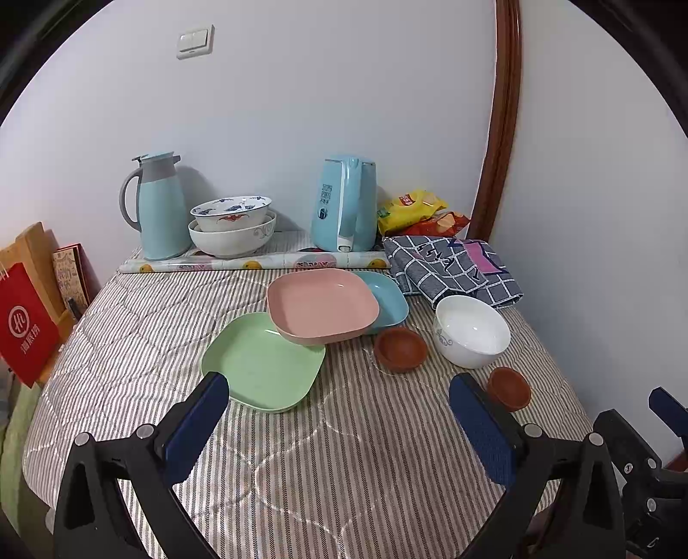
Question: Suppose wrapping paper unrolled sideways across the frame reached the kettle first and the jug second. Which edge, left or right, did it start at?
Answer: Right

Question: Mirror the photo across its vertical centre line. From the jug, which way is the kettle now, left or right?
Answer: Left

